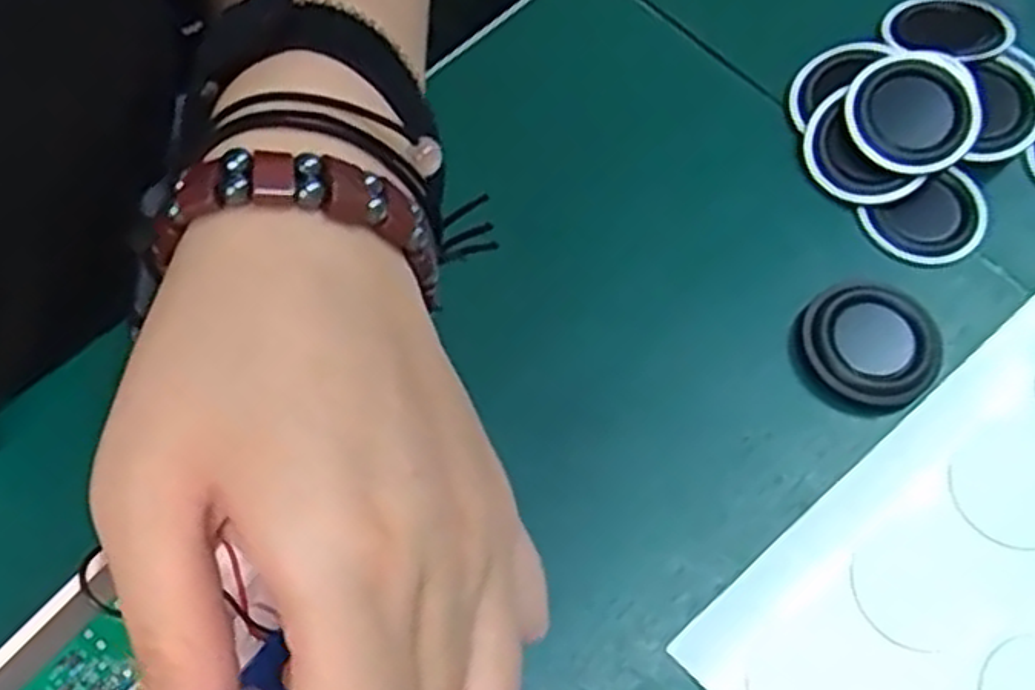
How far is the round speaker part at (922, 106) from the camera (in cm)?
29.1
